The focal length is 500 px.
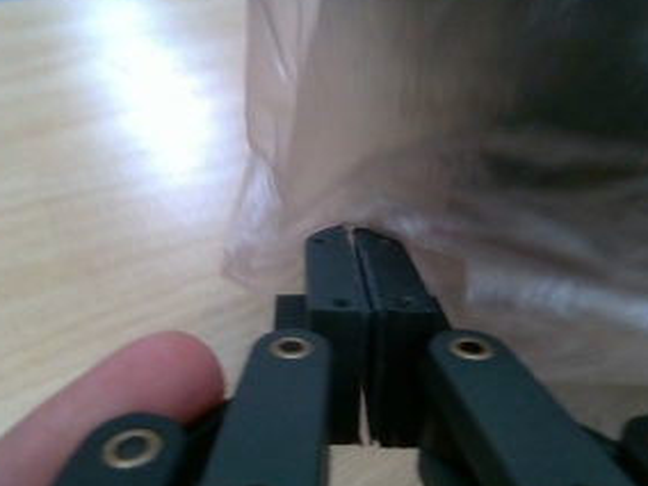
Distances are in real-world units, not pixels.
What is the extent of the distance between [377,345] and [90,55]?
12.93 inches

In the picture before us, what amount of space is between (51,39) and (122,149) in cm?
15.0

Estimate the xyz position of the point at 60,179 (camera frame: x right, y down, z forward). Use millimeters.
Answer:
(-130, -32, 238)

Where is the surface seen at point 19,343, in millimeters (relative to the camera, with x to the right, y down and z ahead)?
(-111, 37, 175)

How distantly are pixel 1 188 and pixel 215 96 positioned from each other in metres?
0.129

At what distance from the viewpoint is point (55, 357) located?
0.173 m

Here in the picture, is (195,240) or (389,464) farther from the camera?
(195,240)

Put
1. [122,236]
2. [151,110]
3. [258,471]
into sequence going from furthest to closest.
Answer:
1. [151,110]
2. [122,236]
3. [258,471]

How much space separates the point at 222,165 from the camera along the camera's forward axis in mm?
254

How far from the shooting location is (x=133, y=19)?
14.52 inches

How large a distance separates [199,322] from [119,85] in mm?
190

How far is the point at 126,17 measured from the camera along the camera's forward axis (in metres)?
0.372

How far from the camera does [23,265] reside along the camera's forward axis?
0.200 metres

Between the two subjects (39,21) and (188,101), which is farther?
(39,21)

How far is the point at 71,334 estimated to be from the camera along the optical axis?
18.0 cm

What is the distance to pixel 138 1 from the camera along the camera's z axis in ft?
1.291

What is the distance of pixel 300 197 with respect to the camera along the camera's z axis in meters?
0.140
